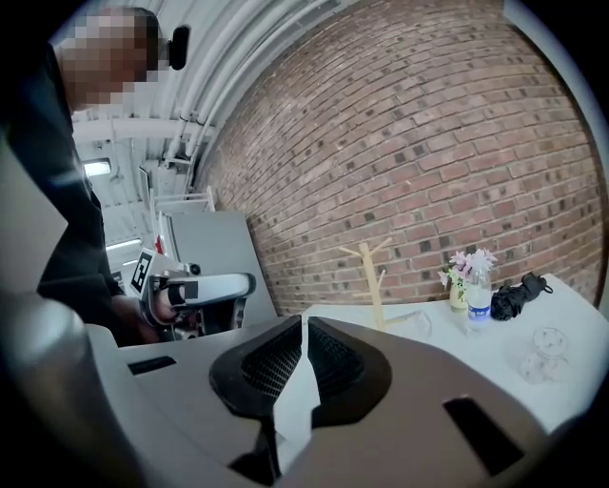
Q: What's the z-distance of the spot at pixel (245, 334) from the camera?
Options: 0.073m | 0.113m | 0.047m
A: 0.073m
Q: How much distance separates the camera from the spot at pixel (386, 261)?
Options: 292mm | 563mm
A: 563mm
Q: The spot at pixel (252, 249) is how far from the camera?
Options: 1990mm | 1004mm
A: 1004mm
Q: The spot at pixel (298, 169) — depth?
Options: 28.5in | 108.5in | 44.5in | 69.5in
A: 28.5in
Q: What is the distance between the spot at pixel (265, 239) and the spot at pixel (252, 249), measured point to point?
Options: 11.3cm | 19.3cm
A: 11.3cm
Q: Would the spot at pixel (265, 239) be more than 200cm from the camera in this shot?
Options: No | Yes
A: No
